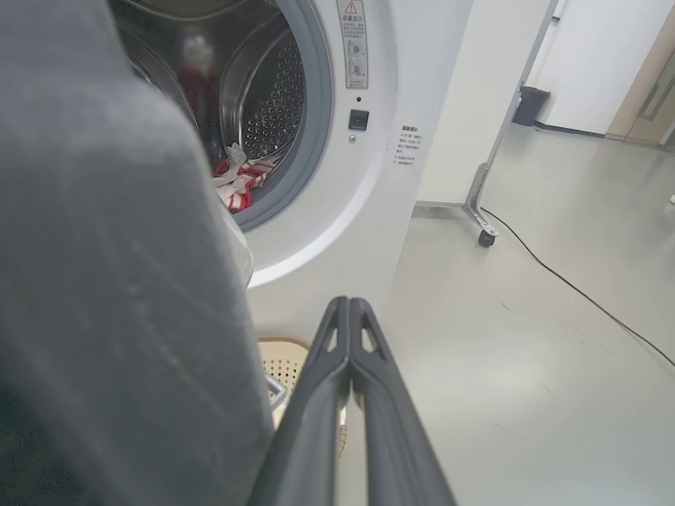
Which object lies further away from the lens, the point at (313, 202) or the point at (433, 408)? Format: JSON -> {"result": "point at (433, 408)"}
The point at (491, 124) — depth in centimetres? Format: JSON -> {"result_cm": 98.7}
In this image, which is closer: the point at (406, 121) or the point at (563, 131)? Format: JSON -> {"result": "point at (406, 121)"}
depth from camera for the point at (588, 50)
[centimetres] Format: JSON -> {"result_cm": 235.9}
is the point at (376, 209) further away than 80 cm from cam
Format: JSON -> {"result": false}
Between the point at (406, 121) and the point at (376, 209), how far is it in centimetres? Format: JSON -> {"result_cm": 10.5}
